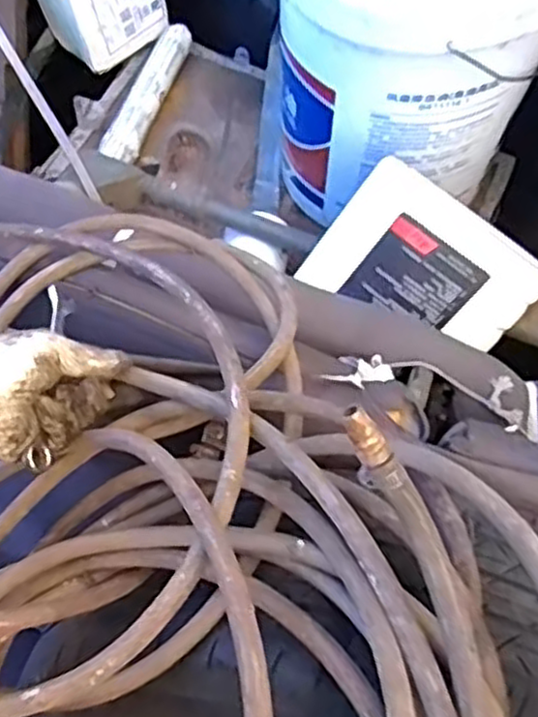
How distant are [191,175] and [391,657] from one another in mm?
668

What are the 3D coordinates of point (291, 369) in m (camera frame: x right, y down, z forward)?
(0.014, 0.010, 0.570)

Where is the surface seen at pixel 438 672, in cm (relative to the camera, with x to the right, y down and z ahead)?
(8.1, 15.5, 36.7)

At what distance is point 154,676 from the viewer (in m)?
0.45

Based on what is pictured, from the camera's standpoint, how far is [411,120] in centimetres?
83.2

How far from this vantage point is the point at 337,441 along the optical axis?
19.46 inches

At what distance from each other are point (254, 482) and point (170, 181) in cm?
53.6

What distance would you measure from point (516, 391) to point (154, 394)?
1.148ft

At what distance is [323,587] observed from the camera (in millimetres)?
436

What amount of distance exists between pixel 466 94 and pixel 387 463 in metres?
0.58

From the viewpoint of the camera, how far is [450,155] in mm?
899

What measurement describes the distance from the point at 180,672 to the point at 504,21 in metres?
0.61

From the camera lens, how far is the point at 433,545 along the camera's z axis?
0.36 m

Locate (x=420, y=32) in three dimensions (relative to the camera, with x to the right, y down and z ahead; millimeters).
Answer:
(127, -285, 717)

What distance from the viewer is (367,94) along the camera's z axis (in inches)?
31.80

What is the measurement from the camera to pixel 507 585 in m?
0.48

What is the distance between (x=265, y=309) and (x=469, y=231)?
259 millimetres

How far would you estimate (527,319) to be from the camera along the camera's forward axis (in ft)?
2.87
